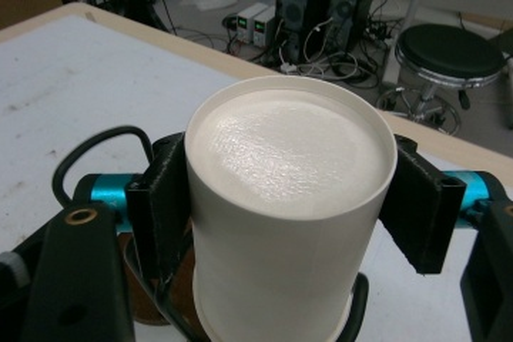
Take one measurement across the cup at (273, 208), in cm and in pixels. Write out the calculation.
Real span ≈ 5.2 cm
Edge pixels: (193, 208), (379, 208)
Apparent span = 379 − 193 = 186 px
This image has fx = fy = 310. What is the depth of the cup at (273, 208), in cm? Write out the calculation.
Distance from the camera = focal length × real span ÷ apparent span = 310 × 5.2 ÷ 186 = 8.7 cm
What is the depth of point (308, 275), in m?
0.085
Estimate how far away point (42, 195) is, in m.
0.325
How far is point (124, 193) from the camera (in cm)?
7.6
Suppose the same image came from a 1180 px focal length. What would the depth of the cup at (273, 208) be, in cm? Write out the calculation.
Distance from the camera = focal length × real span ÷ apparent span = 1180 × 5.2 ÷ 186 = 33.0 cm
